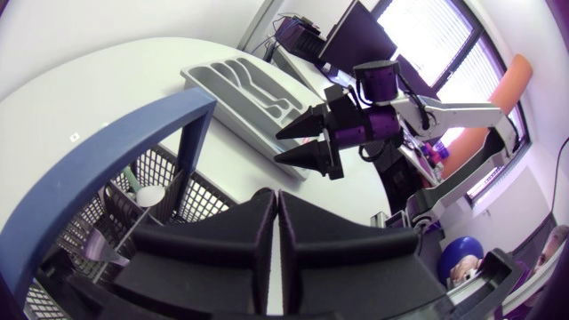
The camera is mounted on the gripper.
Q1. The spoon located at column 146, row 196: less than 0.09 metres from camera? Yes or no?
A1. no

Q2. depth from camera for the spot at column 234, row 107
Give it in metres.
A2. 0.473 metres

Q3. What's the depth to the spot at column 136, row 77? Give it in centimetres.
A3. 37.1 centimetres

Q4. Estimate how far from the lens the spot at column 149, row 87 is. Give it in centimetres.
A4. 37.7 centimetres

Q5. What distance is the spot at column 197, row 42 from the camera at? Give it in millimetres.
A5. 658 millimetres

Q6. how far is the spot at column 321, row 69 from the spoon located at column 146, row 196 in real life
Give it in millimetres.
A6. 1375 millimetres

